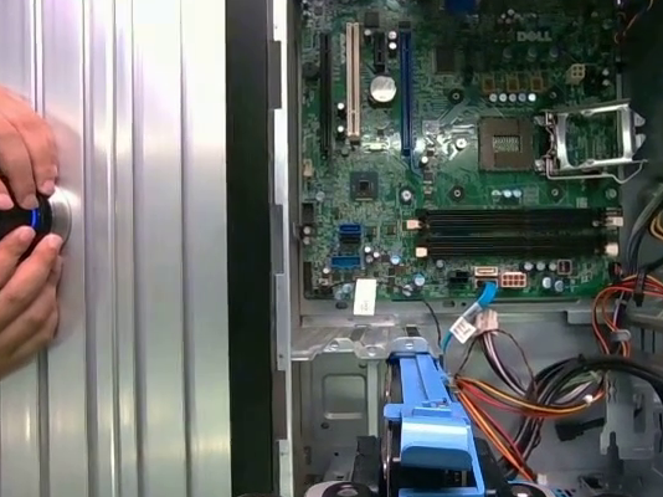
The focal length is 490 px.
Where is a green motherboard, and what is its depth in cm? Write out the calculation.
Position in the image: (425, 97)
Edges: (459, 15), (459, 296)
Size in pixels = 296 - 15 = 281 px
True size ≈ 21.8 cm
Distance = focal length * true size / size in pixels = 490 * 21.8 / 281 = 38.0 cm
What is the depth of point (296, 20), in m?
0.37
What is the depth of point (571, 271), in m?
0.38
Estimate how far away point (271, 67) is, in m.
0.22
